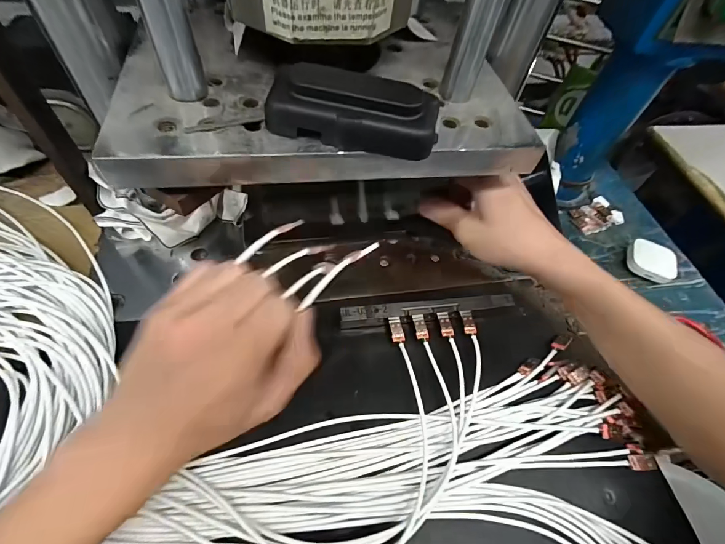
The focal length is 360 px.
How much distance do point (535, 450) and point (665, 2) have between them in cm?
37.7

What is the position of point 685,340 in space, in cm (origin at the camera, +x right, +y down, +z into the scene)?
(24.1, 5.1, 26.5)

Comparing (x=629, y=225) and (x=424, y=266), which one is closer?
(x=424, y=266)

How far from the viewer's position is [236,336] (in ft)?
0.613

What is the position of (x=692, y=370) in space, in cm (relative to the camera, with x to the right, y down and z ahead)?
(24.7, 7.4, 26.7)

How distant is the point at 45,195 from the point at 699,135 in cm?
154.7

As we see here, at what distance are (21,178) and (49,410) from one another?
34.9cm

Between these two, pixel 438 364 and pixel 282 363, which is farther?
pixel 438 364

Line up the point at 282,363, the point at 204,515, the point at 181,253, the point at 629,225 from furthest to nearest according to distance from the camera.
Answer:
1. the point at 629,225
2. the point at 181,253
3. the point at 204,515
4. the point at 282,363

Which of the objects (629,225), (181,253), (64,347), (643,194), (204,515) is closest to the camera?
(204,515)

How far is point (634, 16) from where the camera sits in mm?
312

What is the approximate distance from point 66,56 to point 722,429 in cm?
54.4

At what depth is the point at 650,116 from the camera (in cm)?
118.2

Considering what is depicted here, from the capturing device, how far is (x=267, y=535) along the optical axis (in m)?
0.238

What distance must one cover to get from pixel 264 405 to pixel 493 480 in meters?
0.201

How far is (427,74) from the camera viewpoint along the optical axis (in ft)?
0.933

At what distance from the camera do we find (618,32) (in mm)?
330

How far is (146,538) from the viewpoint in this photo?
0.224 metres

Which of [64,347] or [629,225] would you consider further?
[629,225]

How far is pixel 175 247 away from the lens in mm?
373

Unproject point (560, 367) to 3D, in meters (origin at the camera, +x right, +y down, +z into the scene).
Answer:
(0.191, 0.092, 0.344)

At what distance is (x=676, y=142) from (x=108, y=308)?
5.015ft

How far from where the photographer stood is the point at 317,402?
1.000ft
